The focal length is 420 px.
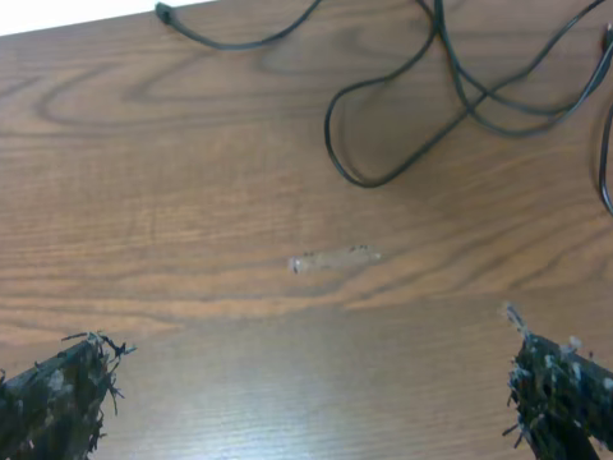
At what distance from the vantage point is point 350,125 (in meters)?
0.406

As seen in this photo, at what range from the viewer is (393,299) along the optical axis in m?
0.362

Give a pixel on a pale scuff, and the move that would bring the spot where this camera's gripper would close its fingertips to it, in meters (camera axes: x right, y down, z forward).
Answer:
(333, 260), offset (0.027, -0.007, 0.279)

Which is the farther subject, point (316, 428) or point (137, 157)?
point (137, 157)

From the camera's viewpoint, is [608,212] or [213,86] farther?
[213,86]

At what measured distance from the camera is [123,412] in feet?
1.164

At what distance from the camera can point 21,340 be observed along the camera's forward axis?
377 millimetres

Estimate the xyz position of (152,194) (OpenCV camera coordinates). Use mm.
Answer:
(-151, -35, 404)

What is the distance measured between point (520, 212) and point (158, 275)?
33.4 cm

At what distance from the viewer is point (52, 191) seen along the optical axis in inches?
16.29

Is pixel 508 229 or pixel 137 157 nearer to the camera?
pixel 508 229

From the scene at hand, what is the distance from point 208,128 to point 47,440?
1.220 ft

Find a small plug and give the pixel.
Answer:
(164, 13)

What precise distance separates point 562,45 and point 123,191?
45.9cm

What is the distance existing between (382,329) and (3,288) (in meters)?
0.361

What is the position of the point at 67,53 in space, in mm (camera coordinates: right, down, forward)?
(-269, -198, 455)

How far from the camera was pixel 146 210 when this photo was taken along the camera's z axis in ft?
1.314

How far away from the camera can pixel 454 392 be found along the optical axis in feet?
1.115

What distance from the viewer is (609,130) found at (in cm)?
38.5
